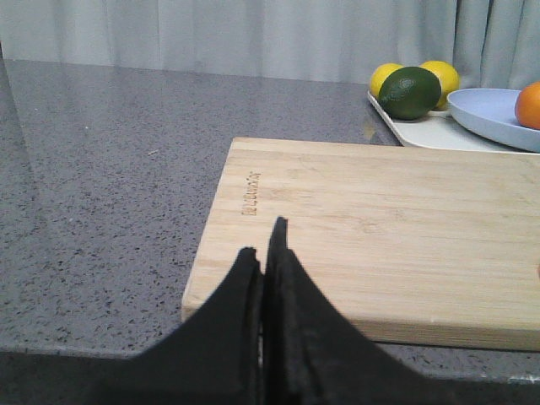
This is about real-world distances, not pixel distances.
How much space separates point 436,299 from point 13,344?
0.203m

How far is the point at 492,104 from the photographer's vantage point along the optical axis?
60.2 cm

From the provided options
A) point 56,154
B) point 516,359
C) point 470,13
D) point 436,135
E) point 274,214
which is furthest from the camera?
point 470,13

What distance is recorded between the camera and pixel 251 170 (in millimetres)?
340

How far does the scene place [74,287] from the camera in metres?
0.227

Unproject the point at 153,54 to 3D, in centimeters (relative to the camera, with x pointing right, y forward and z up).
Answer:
(-21.4, 75.7, 23.5)

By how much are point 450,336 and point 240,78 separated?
634 millimetres

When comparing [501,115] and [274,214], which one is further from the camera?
[501,115]

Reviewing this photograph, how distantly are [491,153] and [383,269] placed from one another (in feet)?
0.828

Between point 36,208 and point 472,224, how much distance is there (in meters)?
0.305

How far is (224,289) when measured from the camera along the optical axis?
0.308 feet

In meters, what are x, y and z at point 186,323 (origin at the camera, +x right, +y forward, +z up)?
(-0.016, 0.077, -0.026)

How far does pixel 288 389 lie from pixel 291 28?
73.1 centimetres

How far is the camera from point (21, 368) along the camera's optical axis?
7.47 inches

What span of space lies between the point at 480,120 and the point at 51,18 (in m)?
0.710

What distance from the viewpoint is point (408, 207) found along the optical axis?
11.72 inches

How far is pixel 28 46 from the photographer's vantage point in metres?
0.765

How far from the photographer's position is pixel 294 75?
769mm

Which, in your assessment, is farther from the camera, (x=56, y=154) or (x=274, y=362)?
(x=56, y=154)

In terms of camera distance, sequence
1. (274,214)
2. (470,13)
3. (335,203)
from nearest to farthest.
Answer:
(274,214), (335,203), (470,13)

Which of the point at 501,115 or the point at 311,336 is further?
the point at 501,115

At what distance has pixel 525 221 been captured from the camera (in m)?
0.288

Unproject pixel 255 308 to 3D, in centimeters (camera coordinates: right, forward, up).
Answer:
(-0.4, 9.8, -2.9)
